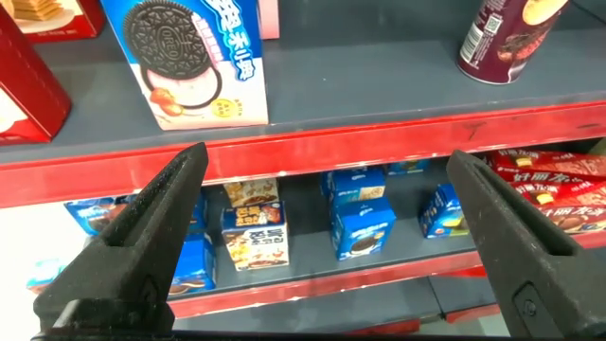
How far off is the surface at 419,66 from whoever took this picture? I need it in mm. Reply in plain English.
The distance between the lens and the surface at 419,66 is 335 mm.
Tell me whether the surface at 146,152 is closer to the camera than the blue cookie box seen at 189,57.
no
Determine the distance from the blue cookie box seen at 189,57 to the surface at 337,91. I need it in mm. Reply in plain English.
A straight line from the blue cookie box seen at 189,57 to the surface at 337,91 would be 141 mm long.
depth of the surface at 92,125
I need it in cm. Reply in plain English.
Measured from the camera, the surface at 92,125 is 27.4 cm away.
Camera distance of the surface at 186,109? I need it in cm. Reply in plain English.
The estimated depth of the surface at 186,109 from the camera is 25.9 cm.
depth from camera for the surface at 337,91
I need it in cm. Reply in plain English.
The camera sees the surface at 337,91 at a depth of 30.4 cm.
